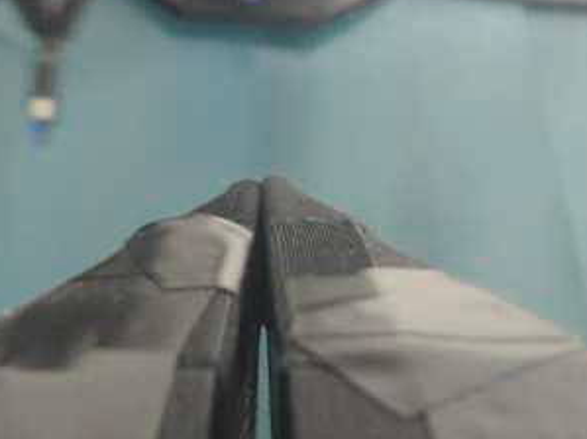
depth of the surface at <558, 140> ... 28 inches.
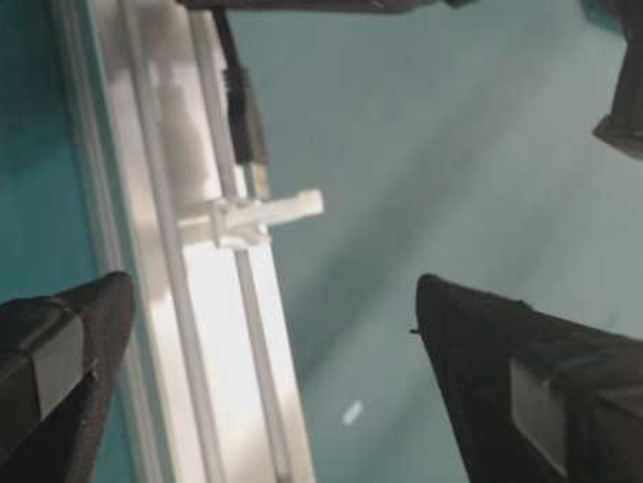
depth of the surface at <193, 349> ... 12 inches.
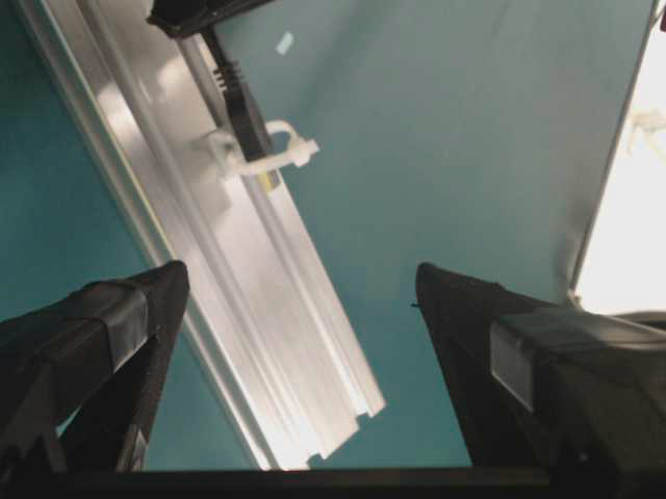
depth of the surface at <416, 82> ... 14 inches.
